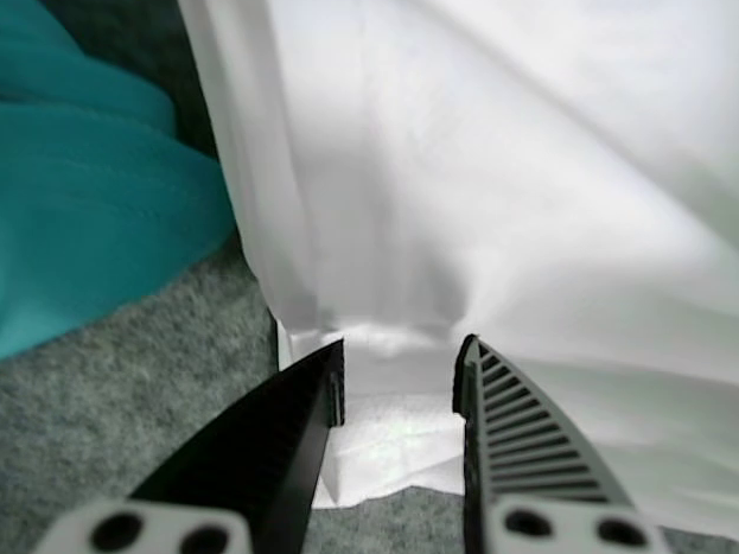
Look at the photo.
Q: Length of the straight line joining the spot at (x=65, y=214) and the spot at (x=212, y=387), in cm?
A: 6.2 centimeters
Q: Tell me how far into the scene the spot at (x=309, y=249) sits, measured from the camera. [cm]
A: 13.0 centimeters
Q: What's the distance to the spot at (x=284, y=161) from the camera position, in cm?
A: 12.3 centimeters
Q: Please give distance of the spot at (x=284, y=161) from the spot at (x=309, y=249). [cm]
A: 2.2 centimeters
